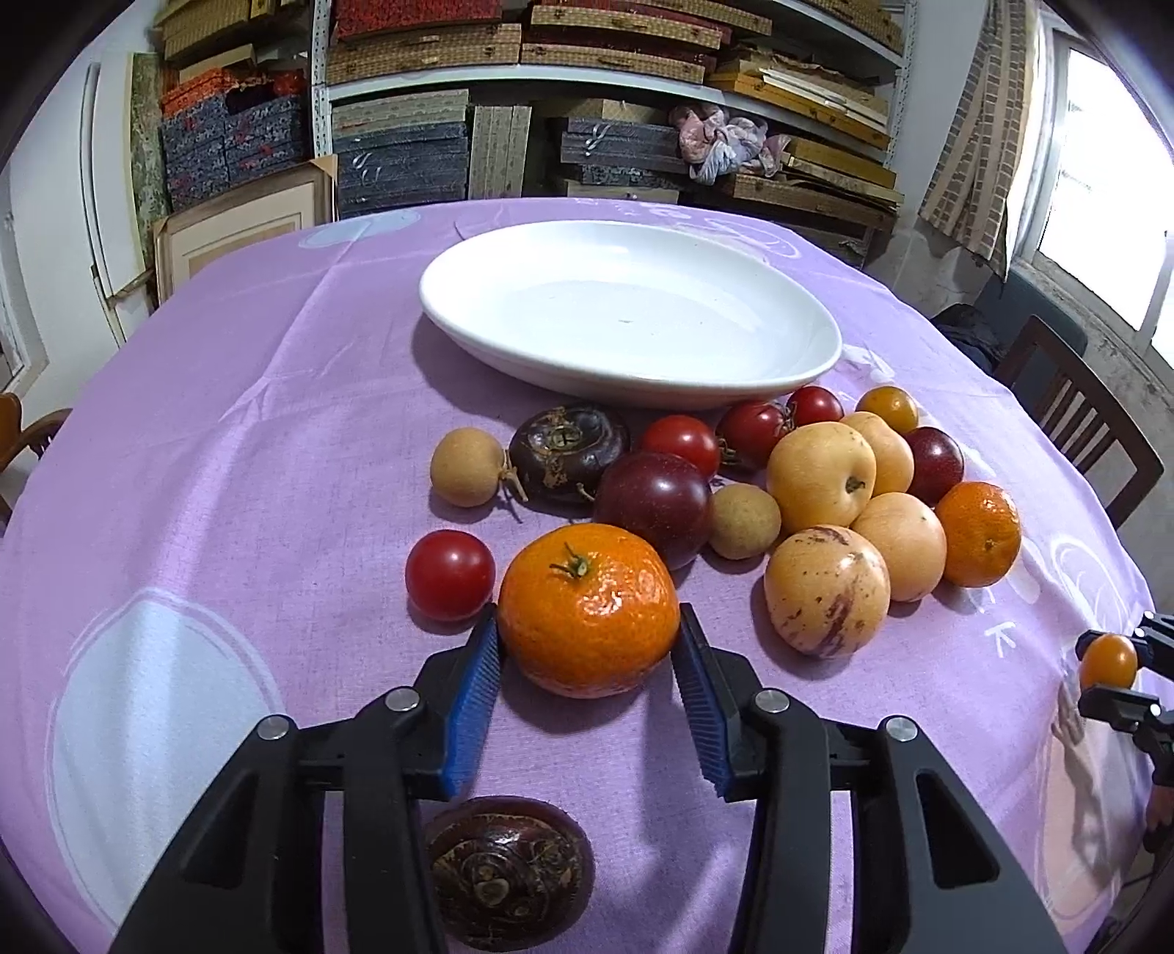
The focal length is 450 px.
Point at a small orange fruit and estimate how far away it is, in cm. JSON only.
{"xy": [588, 610], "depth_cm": 9.2}
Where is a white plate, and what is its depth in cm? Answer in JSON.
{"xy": [621, 312], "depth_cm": 27.0}
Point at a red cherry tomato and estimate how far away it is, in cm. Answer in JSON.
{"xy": [450, 571], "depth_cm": 12.0}
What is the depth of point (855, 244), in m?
1.26
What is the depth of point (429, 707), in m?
0.07
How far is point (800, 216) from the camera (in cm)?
117.3
